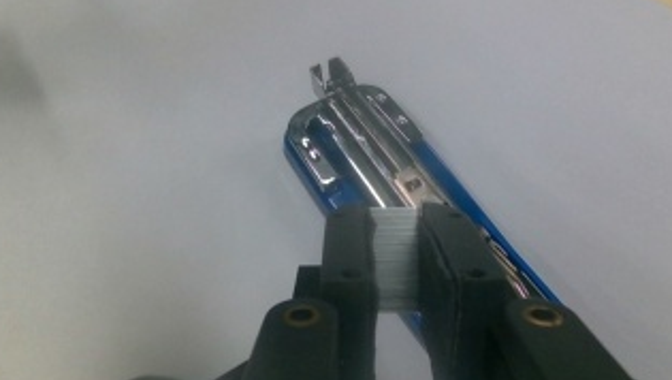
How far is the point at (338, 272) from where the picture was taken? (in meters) 0.078 m
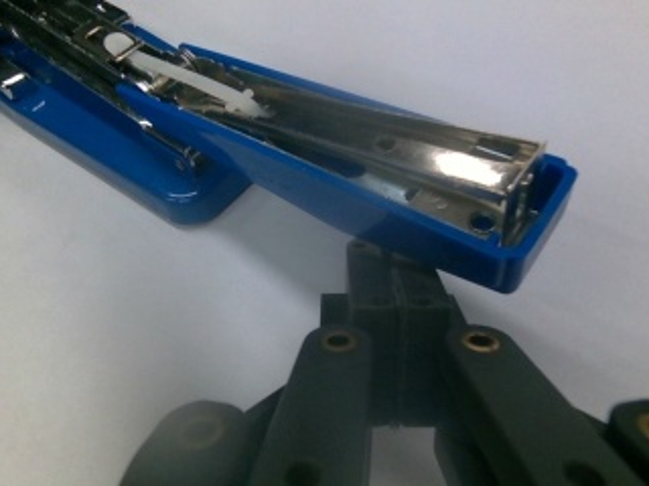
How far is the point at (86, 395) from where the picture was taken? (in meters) 0.108 m
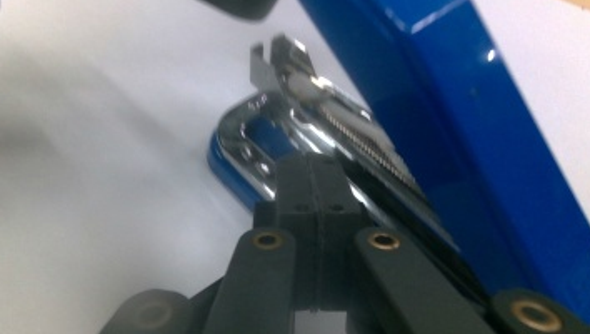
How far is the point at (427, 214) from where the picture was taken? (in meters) 0.093 m
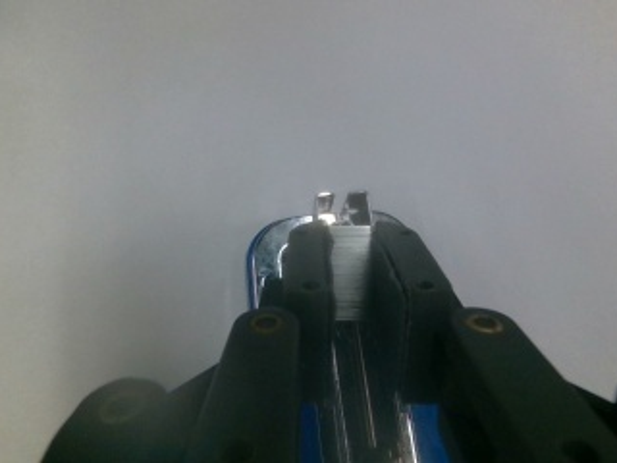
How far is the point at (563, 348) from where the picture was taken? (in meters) 0.140 m
